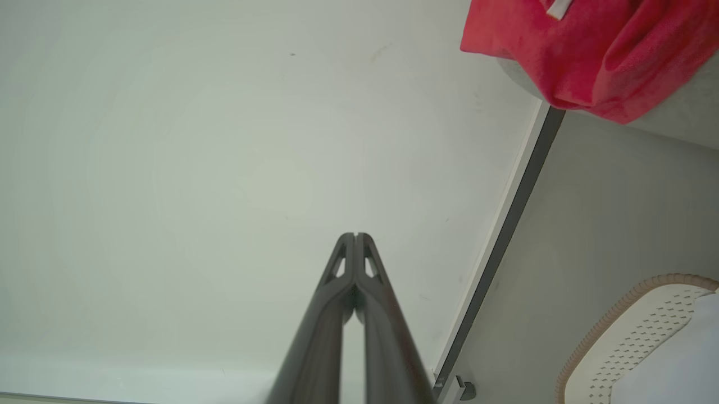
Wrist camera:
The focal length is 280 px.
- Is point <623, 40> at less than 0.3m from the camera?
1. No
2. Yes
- 2
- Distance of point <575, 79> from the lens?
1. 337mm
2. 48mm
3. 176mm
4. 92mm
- 3
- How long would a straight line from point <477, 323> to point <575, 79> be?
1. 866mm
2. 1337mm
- 1
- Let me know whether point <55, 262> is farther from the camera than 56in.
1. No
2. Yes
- 1
